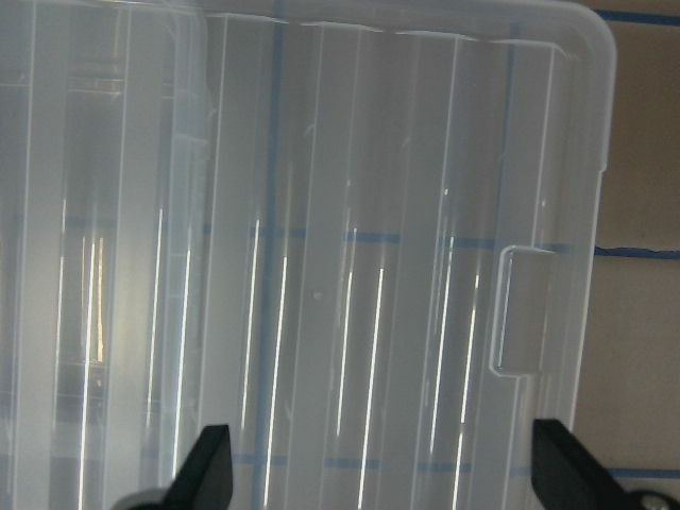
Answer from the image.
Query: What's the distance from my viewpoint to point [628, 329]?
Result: It's about 52.2 cm away.
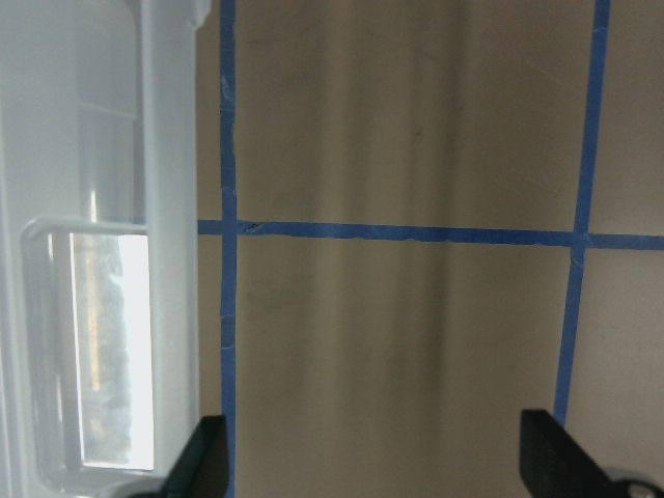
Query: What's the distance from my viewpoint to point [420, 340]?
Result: It's about 33.9 cm away.
